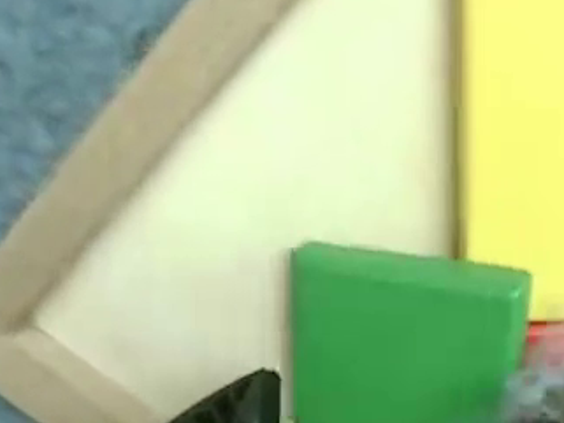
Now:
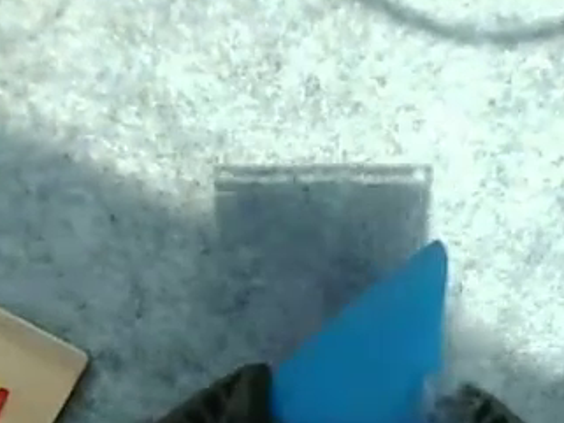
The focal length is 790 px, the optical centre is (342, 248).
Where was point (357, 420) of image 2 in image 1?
out of view
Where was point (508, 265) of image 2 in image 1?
out of view
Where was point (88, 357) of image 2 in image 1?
out of view
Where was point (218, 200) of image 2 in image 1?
out of view
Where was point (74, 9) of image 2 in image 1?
out of view
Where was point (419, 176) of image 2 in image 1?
out of view
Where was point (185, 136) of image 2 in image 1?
out of view
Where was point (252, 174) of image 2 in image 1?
out of view
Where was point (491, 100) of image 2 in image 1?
out of view
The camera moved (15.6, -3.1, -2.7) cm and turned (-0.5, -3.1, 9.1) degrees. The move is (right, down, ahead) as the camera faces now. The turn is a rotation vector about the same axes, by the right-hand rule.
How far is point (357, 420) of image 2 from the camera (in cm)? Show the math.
Match in image 1: out of view, so can't triangulate
Estimated depth ≈ 12.2 cm
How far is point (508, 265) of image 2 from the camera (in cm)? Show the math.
Match in image 1: out of view, so can't triangulate
Estimated depth ≈ 14.5 cm
